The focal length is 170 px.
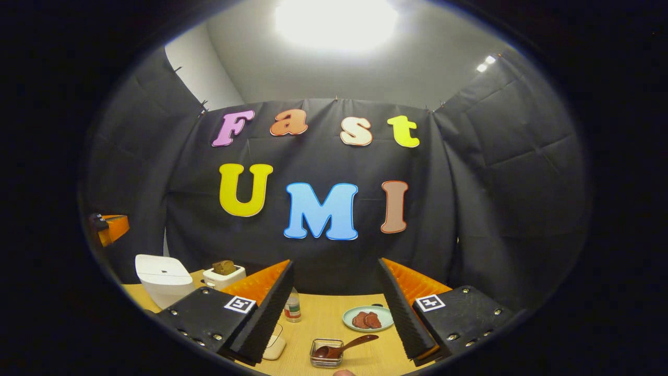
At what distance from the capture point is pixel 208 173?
78.7 centimetres

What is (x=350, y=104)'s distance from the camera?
3.262 ft

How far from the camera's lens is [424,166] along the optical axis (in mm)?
858

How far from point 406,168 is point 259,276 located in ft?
2.962

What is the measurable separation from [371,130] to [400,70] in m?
1.325

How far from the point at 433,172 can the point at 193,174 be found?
144.3 centimetres

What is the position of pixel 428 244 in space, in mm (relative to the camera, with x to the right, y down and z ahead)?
(483, 316, 728)

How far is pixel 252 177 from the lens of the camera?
806 millimetres

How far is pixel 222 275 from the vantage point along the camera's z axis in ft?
1.520

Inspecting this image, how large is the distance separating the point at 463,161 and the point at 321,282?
1.048 metres

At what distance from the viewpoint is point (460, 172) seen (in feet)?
2.375

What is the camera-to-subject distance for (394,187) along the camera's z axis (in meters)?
0.826

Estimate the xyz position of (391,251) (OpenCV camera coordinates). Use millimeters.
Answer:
(286, 349, 765)

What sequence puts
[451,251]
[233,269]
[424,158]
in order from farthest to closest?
1. [424,158]
2. [451,251]
3. [233,269]

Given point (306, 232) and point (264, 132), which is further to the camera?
point (264, 132)

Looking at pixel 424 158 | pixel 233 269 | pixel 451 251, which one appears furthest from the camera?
pixel 424 158

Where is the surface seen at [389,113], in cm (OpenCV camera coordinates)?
(36.5, -59.5, 98.2)

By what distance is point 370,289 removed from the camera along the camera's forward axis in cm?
72.5

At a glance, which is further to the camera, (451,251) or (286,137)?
(286,137)

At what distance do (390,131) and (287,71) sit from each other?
181.0cm

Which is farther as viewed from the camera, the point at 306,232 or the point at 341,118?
the point at 341,118

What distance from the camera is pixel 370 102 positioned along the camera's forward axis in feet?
3.336

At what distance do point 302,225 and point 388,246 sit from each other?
1.449 feet
